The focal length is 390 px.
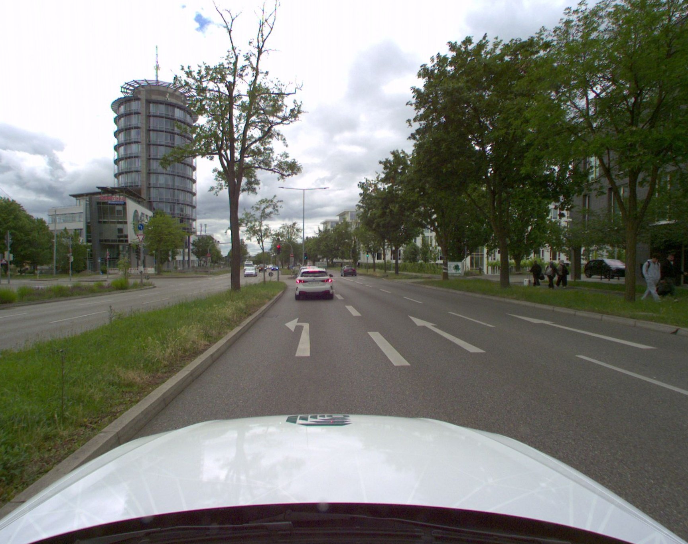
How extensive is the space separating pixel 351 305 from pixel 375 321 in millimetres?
4417

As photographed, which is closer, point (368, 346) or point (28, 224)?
point (368, 346)

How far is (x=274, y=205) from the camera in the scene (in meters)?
27.9

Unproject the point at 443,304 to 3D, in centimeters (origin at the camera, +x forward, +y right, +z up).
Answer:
(1484, 367, -120)

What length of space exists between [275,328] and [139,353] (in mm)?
4219

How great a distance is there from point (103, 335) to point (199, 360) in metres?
2.68

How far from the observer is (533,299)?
1401cm

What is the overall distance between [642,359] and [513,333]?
245 centimetres

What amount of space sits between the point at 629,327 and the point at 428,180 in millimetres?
10641

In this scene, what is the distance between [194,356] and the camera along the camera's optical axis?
6.04 metres

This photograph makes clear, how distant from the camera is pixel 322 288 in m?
17.5

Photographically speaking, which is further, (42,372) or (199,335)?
(199,335)

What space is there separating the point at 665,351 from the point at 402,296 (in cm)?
1187

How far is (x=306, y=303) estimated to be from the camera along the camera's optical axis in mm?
16016

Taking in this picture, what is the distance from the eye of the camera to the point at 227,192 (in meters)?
16.9

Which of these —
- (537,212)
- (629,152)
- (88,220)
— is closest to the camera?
(629,152)

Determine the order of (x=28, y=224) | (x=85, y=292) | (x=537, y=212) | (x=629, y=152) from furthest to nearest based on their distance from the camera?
1. (x=28, y=224)
2. (x=537, y=212)
3. (x=85, y=292)
4. (x=629, y=152)

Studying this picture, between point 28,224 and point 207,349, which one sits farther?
point 28,224

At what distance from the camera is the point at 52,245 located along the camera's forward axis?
2154 inches

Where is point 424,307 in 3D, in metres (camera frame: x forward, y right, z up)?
(14.01, 2.79, -1.22)

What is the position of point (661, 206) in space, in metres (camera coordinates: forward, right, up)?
(16.60, 12.66, 2.59)

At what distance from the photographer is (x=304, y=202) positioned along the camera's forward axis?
4957 cm

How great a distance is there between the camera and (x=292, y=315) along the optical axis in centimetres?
1193
